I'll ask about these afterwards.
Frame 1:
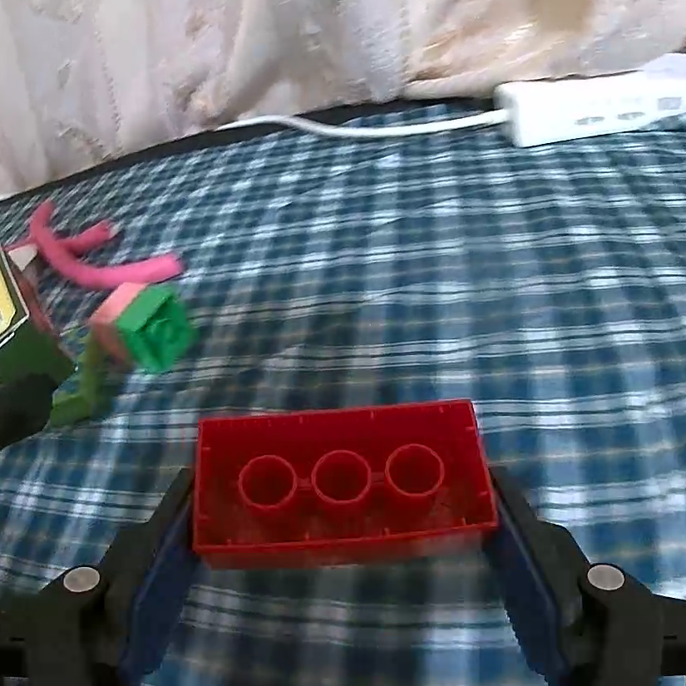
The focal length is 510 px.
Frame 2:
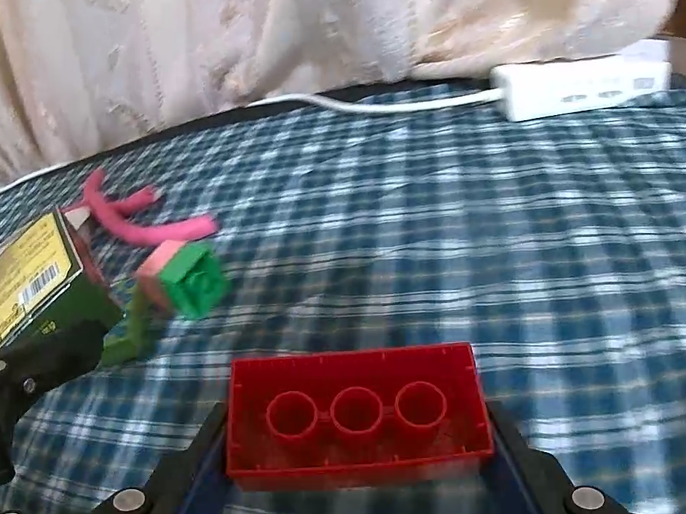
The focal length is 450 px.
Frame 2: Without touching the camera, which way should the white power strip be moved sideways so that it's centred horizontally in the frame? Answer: left
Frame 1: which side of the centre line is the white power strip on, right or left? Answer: right
